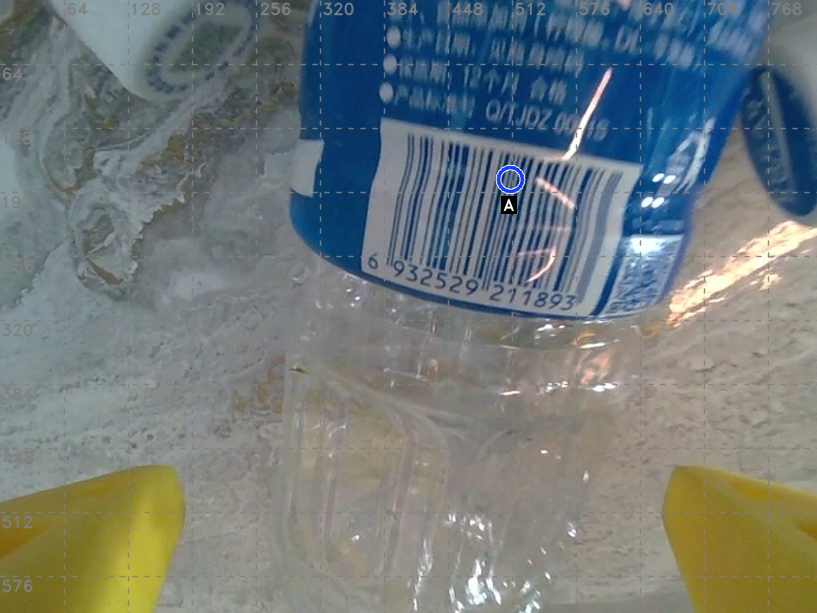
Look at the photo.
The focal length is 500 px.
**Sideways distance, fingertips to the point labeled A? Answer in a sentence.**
The left/right gap between the gripper fingers and the point labeled A measures 0.009 metres to the right.

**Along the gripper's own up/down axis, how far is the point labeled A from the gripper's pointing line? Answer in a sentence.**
The up/down offset of the point labeled A from the tool axis, in the end effector's frame, is 0.061 metres up.

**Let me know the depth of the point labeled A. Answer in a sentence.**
Measured from the camera, the point labeled A is 0.054 metres away.

